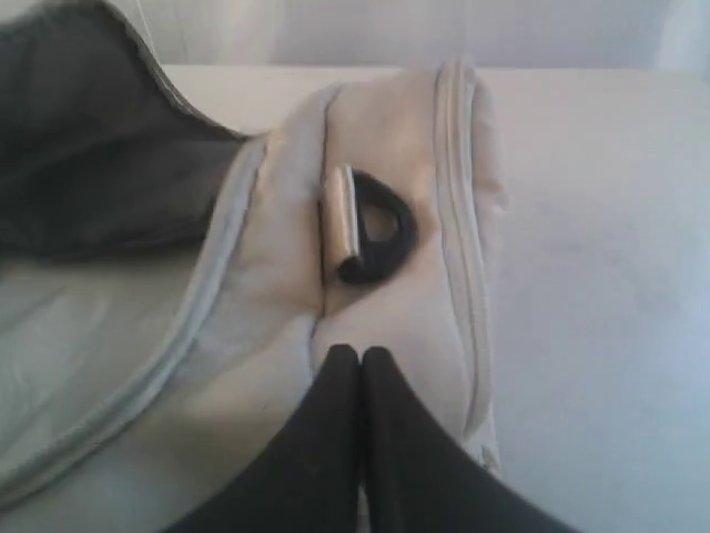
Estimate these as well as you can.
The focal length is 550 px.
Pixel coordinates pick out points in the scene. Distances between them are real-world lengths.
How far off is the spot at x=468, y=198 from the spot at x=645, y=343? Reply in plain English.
A string stretched from the spot at x=645, y=343 to the spot at x=468, y=198 would measure 19.9 cm.
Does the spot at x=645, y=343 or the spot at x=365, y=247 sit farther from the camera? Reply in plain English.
Comparing how far the spot at x=645, y=343 and the spot at x=365, y=247 are from the camera, the farther is the spot at x=645, y=343.
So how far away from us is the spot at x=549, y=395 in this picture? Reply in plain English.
In this image, the depth of the spot at x=549, y=395 is roughly 30.1 cm.
